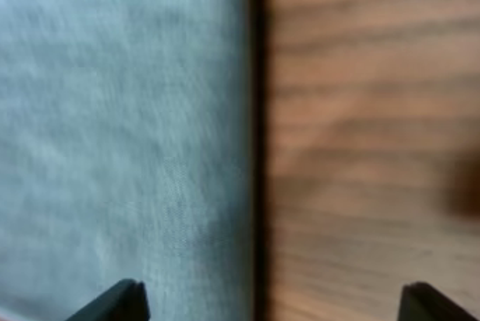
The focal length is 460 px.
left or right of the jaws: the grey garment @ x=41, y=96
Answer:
Left.
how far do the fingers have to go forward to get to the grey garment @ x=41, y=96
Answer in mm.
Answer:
Approximately 89 mm.
